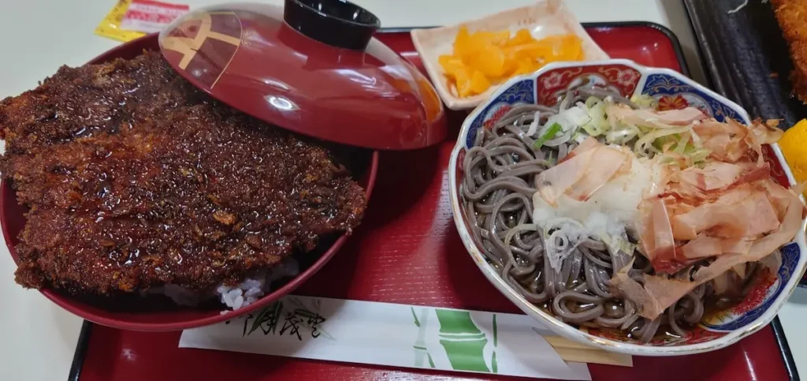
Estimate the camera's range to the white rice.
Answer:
9.1 inches.
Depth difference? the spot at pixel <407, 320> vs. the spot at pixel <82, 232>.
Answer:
1.7 inches.
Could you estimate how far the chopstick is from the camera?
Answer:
9.9 inches.
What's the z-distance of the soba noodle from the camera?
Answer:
10.4 inches.
